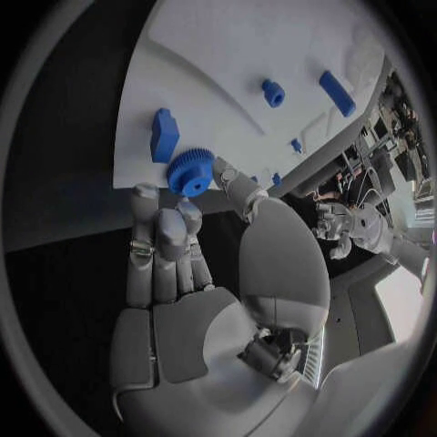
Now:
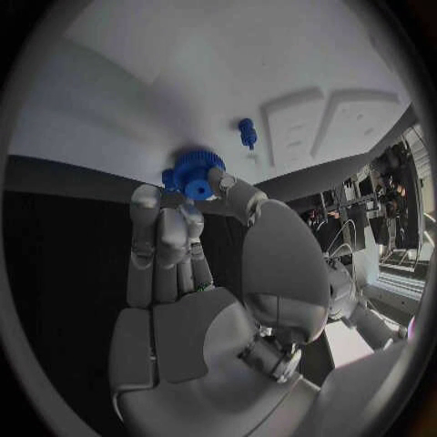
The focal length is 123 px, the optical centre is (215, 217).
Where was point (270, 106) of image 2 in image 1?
[304, 131]
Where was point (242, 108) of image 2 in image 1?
[293, 136]
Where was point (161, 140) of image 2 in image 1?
[256, 162]
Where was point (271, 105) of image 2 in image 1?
[305, 130]
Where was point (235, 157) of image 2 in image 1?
[286, 158]
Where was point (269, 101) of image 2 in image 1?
[303, 129]
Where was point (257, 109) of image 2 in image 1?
[298, 134]
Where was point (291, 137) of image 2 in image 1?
[314, 137]
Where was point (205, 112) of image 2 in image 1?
[279, 143]
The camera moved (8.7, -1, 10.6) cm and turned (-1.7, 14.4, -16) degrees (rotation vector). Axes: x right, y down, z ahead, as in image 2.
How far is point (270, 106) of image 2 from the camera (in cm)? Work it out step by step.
Match in image 1: (304, 131)
Lens distortion: too large to triangulate
Depth: about 7.5 cm
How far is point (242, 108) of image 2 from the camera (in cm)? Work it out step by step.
Match in image 1: (293, 136)
Lens distortion: too large to triangulate
Depth: about 7.9 cm
